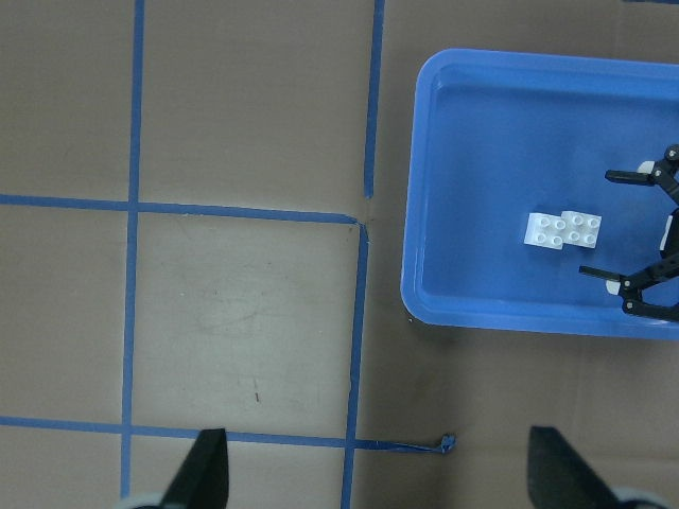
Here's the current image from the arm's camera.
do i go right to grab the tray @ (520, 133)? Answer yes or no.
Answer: yes
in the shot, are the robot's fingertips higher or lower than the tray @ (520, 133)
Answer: lower
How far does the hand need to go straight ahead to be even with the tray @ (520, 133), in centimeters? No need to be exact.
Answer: 36 cm
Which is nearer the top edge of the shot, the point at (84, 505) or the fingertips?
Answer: the fingertips
